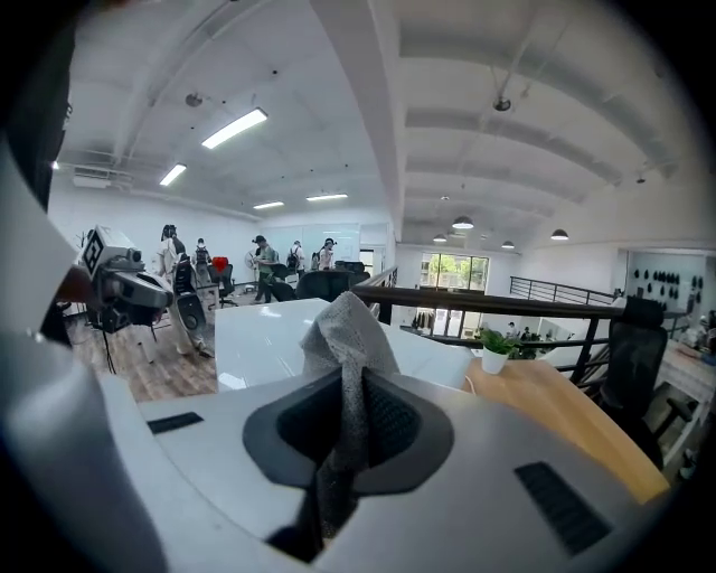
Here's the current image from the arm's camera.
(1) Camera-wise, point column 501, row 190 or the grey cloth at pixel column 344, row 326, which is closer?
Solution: Comparing how far point column 501, row 190 and the grey cloth at pixel column 344, row 326 are from the camera, the nearer is the grey cloth at pixel column 344, row 326.
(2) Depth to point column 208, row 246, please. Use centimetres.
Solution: Seen from the camera, point column 208, row 246 lies at a depth of 423.7 cm.
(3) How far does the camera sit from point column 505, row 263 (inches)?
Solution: The range from the camera to point column 505, row 263 is 195.3 in.
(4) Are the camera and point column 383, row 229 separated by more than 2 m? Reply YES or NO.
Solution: YES
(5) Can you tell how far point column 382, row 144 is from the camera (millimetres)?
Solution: From where the picture was taken, point column 382, row 144 is about 1221 mm away.
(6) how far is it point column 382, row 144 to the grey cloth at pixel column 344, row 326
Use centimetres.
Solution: Going straight from point column 382, row 144 to the grey cloth at pixel column 344, row 326 covers 168.8 cm.
